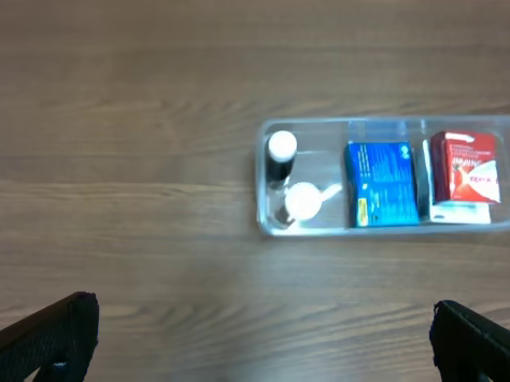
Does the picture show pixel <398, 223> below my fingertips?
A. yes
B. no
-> B
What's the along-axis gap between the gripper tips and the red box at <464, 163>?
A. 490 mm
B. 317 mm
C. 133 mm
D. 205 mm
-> B
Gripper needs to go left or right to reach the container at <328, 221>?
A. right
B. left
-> A
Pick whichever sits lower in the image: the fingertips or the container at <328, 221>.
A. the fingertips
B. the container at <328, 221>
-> A
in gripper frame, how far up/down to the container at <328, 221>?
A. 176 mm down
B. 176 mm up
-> A
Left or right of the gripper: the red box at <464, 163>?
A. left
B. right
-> B
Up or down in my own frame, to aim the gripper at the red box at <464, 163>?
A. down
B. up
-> A
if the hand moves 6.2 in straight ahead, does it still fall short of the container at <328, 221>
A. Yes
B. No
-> A
